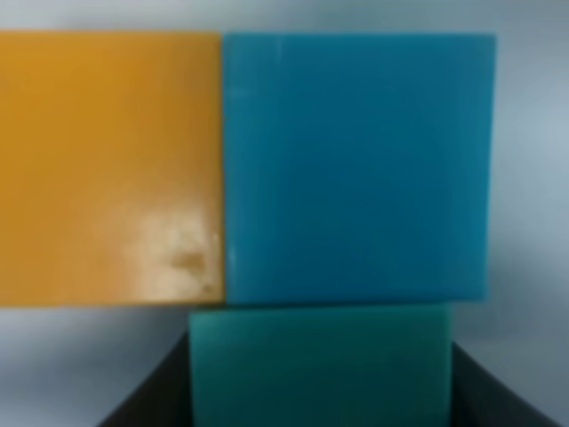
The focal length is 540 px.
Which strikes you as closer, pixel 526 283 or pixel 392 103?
pixel 392 103

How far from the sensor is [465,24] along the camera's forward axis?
0.385 ft

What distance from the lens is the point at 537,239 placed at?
12.1cm

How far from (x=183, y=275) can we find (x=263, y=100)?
0.102 feet

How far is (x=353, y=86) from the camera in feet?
0.289

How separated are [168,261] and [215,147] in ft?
0.066

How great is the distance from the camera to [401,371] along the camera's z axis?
0.090 metres

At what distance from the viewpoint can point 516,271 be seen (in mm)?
121

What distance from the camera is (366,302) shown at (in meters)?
0.088

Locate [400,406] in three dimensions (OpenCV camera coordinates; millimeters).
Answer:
(19, 32, 91)

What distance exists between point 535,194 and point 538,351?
0.036m

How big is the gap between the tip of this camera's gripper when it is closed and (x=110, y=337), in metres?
0.042

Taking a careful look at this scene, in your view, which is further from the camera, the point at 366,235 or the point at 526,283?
the point at 526,283

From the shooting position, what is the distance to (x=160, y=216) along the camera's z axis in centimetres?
8.8

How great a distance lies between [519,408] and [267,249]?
51mm

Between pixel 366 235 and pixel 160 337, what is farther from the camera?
pixel 160 337

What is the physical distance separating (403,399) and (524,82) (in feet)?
0.237

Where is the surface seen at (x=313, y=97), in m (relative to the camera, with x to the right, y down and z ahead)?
(0.004, -0.019, 0.088)

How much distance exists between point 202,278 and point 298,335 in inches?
0.71

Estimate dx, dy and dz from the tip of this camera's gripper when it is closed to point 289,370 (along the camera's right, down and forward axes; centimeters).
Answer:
(-0.2, -0.5, -3.3)

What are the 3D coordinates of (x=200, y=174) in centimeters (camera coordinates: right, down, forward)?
(-1.4, -0.6, 8.8)

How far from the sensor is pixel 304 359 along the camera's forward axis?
0.287 ft

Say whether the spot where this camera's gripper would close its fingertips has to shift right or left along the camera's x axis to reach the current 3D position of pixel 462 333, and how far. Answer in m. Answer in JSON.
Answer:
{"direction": "right", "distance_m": 0.037}

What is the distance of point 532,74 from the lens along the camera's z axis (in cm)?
11.7
